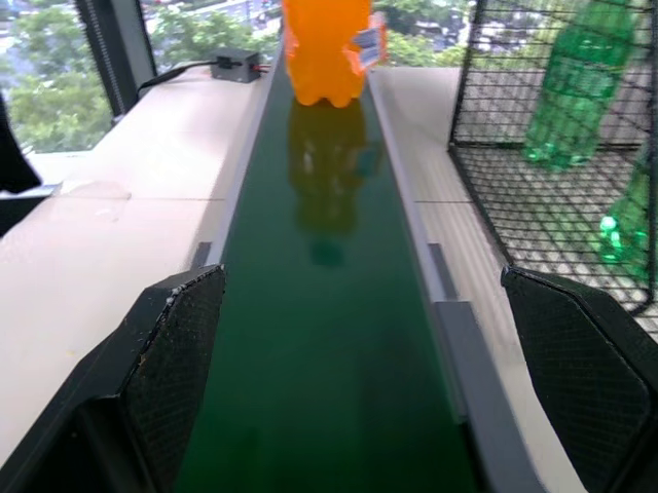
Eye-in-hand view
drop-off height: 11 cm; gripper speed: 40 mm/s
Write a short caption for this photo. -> A gripper faces an orange bottle on a green conveyor, beside a basket of green bottles.
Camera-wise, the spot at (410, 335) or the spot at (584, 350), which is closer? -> The spot at (584, 350).
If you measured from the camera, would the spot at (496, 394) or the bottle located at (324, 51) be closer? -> The spot at (496, 394).
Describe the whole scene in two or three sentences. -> A dark green conveyor-like strip runs away from the camera across a pale table, with an orange bottle standing at its far end. On the right, a black wire mesh basket holds green plastic bottles, and black gripper fingers frame the view at the bottom. Trees are visible through windows in the background.
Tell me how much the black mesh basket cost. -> I can't tell the basket's price from a photo.
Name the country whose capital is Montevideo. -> Uruguay
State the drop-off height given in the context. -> The drop-off height is 11 cm.
